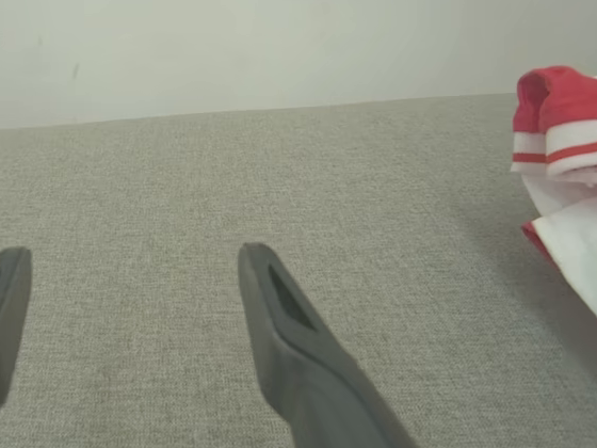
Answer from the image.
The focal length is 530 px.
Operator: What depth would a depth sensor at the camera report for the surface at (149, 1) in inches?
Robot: 21.3 in
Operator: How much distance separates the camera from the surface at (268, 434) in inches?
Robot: 7.2 in
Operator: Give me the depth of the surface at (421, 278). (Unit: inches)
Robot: 10.2 in
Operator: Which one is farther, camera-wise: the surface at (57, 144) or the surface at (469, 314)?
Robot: the surface at (57, 144)
